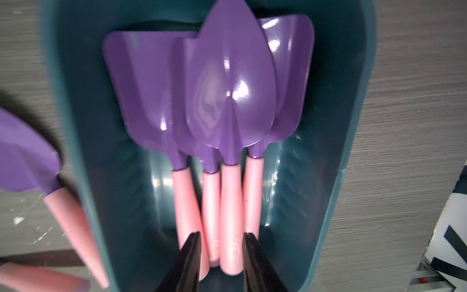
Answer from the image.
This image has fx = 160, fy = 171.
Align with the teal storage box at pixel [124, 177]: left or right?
left

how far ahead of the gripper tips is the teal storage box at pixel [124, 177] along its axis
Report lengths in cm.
4.7 centimeters

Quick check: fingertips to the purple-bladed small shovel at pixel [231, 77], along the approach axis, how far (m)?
0.054 meters

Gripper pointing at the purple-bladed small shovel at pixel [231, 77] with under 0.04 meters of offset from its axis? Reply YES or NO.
NO

